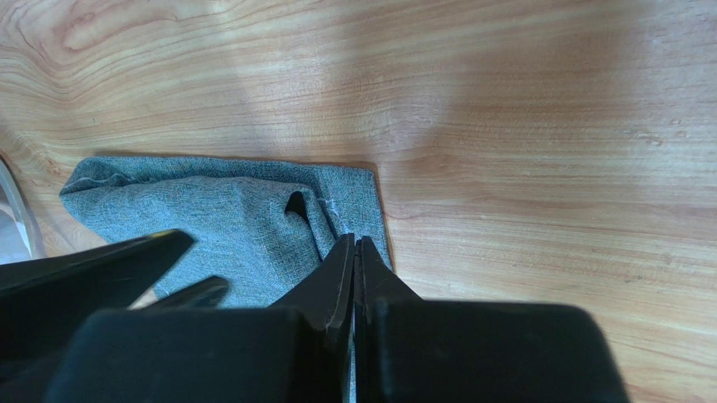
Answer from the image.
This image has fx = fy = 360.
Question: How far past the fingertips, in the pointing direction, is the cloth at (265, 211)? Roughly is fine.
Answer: 3cm

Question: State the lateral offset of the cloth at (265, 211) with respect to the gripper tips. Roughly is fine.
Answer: Left by 4cm

